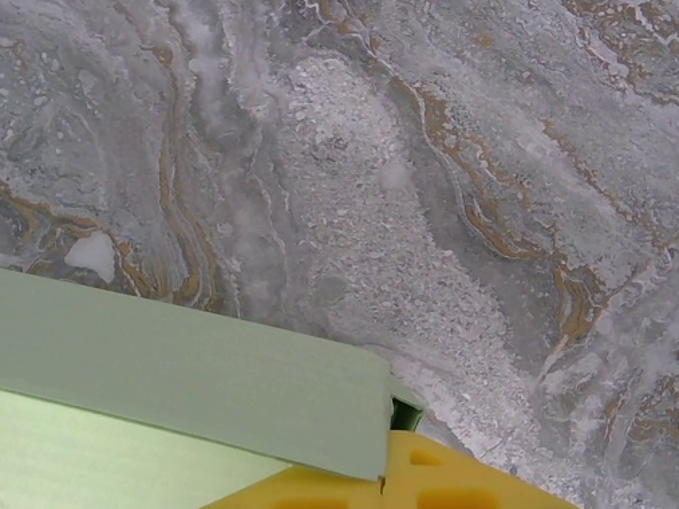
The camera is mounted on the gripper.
pixel (127, 508) depth estimate (cm): 10.0
pixel (393, 458) depth estimate (cm): 8.0
pixel (62, 38) depth estimate (cm): 23.6
pixel (520, 62) depth estimate (cm): 22.7
pixel (425, 340) depth estimate (cm): 20.9
pixel (411, 114) depth estimate (cm): 22.5
pixel (584, 32) range from camera (cm): 22.9
